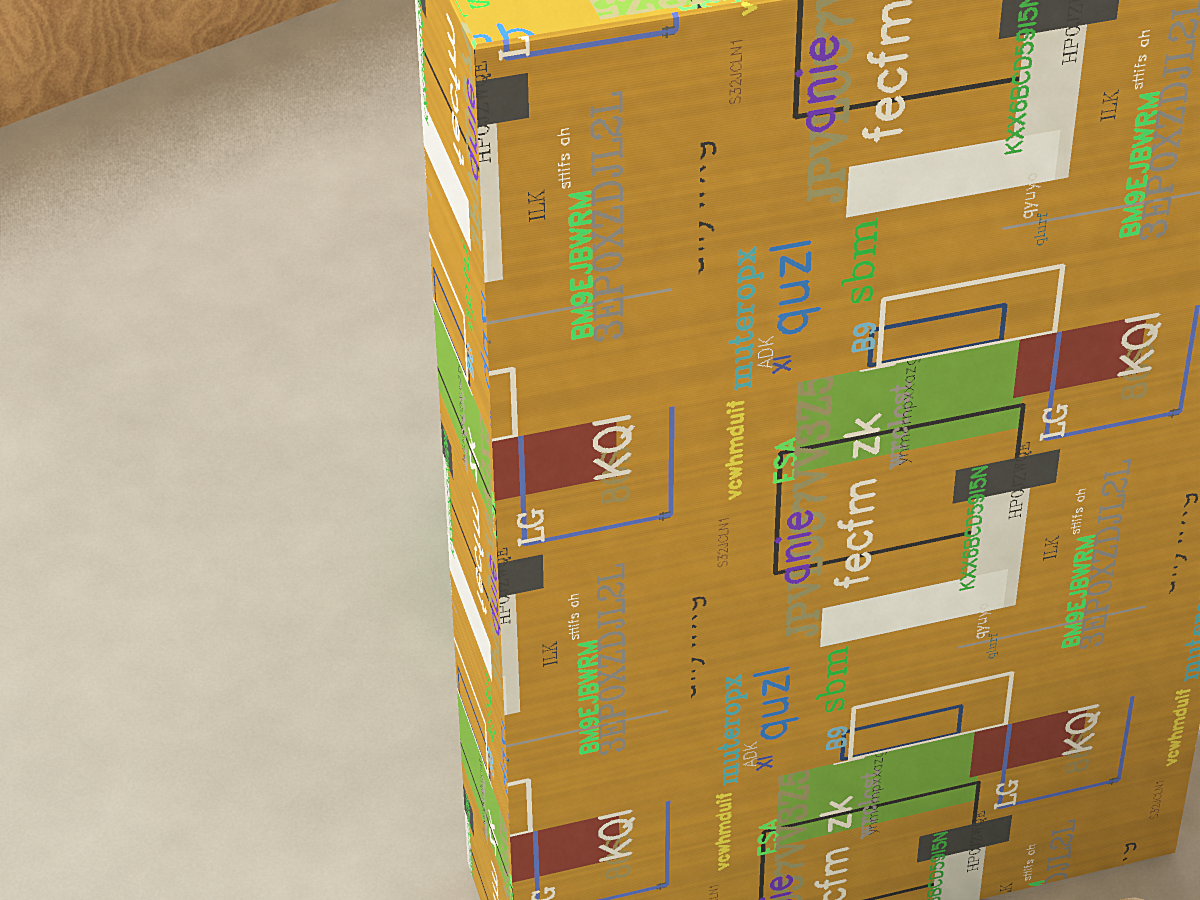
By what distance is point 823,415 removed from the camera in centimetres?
63.4

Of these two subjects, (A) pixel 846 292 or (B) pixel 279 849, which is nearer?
(A) pixel 846 292

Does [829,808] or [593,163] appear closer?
[593,163]

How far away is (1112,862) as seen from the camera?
2.549 ft

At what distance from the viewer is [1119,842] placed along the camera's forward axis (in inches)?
30.39

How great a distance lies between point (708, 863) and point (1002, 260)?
0.198 m

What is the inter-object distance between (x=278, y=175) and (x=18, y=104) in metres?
0.117

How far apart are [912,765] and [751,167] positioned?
0.690 ft

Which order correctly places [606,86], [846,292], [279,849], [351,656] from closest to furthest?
[606,86] < [846,292] < [279,849] < [351,656]

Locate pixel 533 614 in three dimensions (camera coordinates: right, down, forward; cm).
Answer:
(-1.6, 4.0, 64.7)

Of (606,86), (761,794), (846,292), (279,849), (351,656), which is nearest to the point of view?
(606,86)

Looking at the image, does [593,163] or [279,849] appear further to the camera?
[279,849]

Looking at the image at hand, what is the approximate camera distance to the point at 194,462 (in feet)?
3.034

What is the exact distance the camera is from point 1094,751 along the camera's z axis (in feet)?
2.436

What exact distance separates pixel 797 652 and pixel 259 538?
26.8 centimetres

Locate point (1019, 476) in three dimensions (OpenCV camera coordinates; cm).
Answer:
(10.4, 0.7, 66.6)

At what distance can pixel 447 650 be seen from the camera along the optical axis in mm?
852

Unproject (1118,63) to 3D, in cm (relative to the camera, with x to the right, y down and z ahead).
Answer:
(11.5, -8.6, 59.4)

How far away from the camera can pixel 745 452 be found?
0.634 metres

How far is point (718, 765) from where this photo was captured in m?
0.701

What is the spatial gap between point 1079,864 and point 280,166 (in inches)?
18.05

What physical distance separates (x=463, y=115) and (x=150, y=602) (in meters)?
0.346

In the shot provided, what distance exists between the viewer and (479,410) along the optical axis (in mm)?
618
